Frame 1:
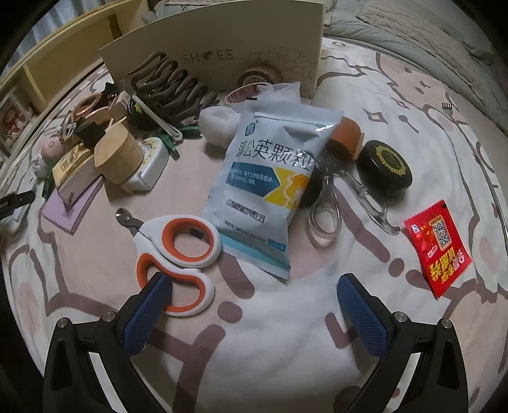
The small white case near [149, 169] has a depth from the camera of 12 centimeters.
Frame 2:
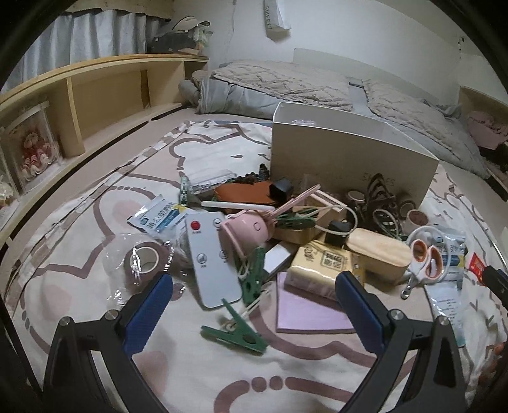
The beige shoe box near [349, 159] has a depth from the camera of 25 centimeters.
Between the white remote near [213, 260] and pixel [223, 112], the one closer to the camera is the white remote near [213, 260].
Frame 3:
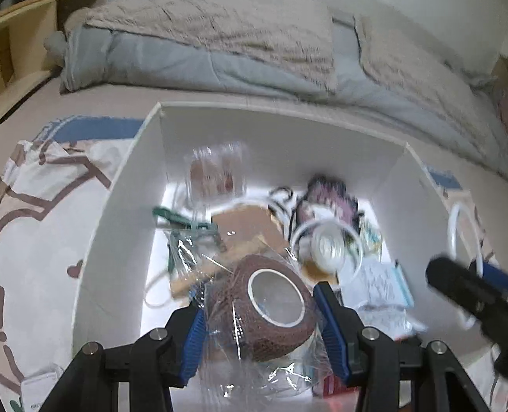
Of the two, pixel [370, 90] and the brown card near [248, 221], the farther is pixel [370, 90].
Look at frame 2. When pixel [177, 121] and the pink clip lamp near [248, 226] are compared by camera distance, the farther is pixel [177, 121].
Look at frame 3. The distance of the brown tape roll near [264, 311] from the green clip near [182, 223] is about 17 centimeters.
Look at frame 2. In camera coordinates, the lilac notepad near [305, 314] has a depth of 15 centimeters.
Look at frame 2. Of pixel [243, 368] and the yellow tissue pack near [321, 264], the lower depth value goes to pixel [243, 368].
